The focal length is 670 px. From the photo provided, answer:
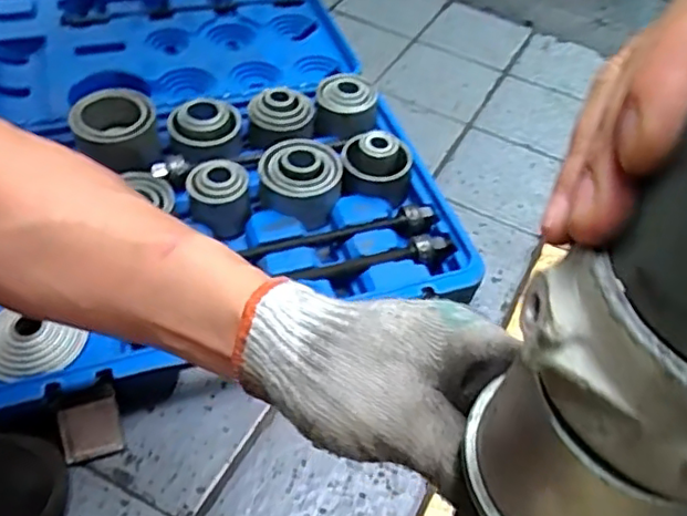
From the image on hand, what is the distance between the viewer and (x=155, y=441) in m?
0.590

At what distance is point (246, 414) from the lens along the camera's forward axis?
0.609 m

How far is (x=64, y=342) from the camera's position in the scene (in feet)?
1.903

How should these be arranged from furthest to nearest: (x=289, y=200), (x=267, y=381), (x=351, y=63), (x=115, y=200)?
(x=351, y=63) > (x=289, y=200) > (x=115, y=200) > (x=267, y=381)

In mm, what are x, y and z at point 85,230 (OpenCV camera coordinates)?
(-133, -14, 353)

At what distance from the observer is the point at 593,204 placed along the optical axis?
0.496ft

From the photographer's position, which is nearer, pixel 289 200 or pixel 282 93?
pixel 289 200

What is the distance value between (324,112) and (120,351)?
37.2cm

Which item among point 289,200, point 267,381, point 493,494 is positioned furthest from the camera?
point 289,200

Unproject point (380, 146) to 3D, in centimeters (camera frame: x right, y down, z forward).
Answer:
(4.1, -12.3, 73.0)

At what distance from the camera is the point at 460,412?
0.891 ft

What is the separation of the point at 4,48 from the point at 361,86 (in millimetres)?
480

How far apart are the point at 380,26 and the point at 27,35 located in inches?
20.07

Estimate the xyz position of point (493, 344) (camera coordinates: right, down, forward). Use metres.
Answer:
(0.061, 0.035, 0.269)

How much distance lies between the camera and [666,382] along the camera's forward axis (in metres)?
0.140

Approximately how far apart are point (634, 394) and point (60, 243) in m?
0.297

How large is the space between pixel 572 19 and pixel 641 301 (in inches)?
42.36

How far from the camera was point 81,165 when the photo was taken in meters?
0.378

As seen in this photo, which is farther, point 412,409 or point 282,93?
point 282,93

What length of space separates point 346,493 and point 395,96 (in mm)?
574

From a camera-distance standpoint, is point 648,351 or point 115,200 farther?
point 115,200

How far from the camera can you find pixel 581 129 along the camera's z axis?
17.1 cm

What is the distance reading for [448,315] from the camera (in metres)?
0.280
